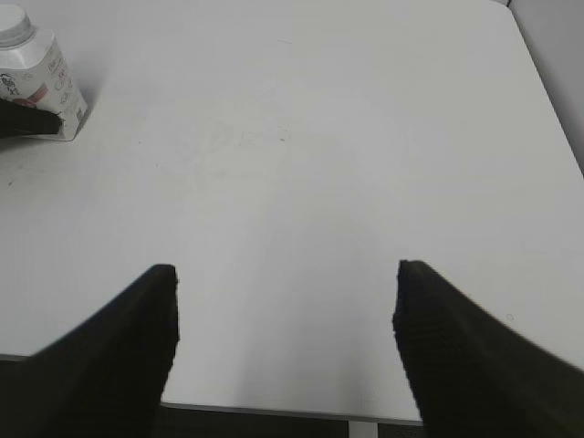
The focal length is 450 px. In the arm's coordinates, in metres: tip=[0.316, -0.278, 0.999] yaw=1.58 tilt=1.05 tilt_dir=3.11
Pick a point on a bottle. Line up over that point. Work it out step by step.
Bottle: at (35, 79)
Going straight down, the gripper lands at: (264, 436)
Error right in the picture ≈ -0.203 m
Error up in the picture ≈ 0.267 m
Picture right, in the arm's axes = (cos(yaw), sin(yaw)) = (cos(1.58), sin(1.58)) = (-0.009, 1.000)
Picture up, in the arm's axes = (-sin(yaw), cos(yaw)) = (-1.000, -0.009)
Move = error right × picture right + error up × picture up = -0.203 × (-0.009, 1.000) + 0.267 × (-1.000, -0.009) = (-0.265, -0.205) m
New position = tip + move = (0.316, -0.278) + (-0.265, -0.205) = (0.051, -0.483) m
Length of the move = √((-0.265)² + (-0.205)²) = 0.335 m
Lined up already (within 0.02 m)? 0.335 ≥ 0.02, so no
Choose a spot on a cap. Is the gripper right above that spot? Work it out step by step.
Cap: at (16, 29)
Going straight down, the gripper lands at: (264, 436)
Error right in the picture ≈ -0.206 m
Error up in the picture ≈ 0.279 m
Picture right, in the arm's axes = (cos(yaw), sin(yaw)) = (cos(1.58), sin(1.58)) = (-0.009, 1.000)
Picture up, in the arm's axes = (-sin(yaw), cos(yaw)) = (-1.000, -0.009)
Move = error right × picture right + error up × picture up = -0.206 × (-0.009, 1.000) + 0.279 × (-1.000, -0.009) = (-0.277, -0.209) m
New position = tip + move = (0.316, -0.278) + (-0.277, -0.209) = (0.039, -0.487) m
Length of the move = √((-0.277)² + (-0.209)²) = 0.347 m
Lined up (within 0.02 m)? 0.347 ≥ 0.02, so no
